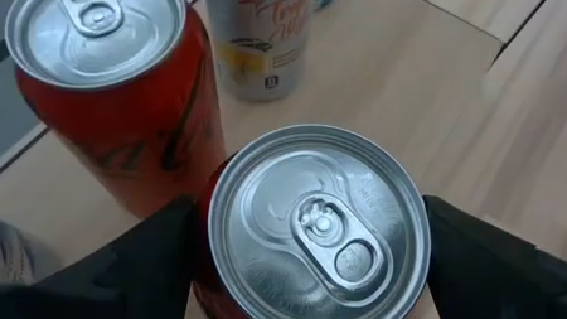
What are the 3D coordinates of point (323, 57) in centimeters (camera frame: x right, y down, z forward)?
(2.6, -6.9, 27.3)

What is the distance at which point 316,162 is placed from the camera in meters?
0.102

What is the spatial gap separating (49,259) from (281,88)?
0.156m

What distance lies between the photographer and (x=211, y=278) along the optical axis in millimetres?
90

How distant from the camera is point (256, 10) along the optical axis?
186mm

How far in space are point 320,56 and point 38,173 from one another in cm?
18.8

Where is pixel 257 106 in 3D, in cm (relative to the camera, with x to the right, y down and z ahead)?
(-1.6, -3.3, 25.5)

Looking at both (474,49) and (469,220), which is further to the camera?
(474,49)

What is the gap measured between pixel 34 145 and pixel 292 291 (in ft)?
0.706

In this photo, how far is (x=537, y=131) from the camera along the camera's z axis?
0.311 meters

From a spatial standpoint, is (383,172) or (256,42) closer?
(383,172)

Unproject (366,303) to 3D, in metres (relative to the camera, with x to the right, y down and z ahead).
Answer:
(0.018, 0.031, 0.089)

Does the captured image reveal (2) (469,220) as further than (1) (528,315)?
Yes

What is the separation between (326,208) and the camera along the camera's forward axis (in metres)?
0.097

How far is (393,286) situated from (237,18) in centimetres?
15.0

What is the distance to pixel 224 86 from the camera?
0.847ft

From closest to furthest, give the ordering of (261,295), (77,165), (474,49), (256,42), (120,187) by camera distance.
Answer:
(261,295) < (120,187) < (256,42) < (77,165) < (474,49)

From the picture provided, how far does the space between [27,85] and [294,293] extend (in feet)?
0.326

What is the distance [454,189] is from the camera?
28.8 centimetres

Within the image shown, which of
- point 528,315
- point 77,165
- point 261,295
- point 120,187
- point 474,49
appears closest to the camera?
point 528,315

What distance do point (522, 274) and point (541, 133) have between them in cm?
29.2

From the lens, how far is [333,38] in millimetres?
281

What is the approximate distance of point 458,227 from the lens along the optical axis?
0.087 meters
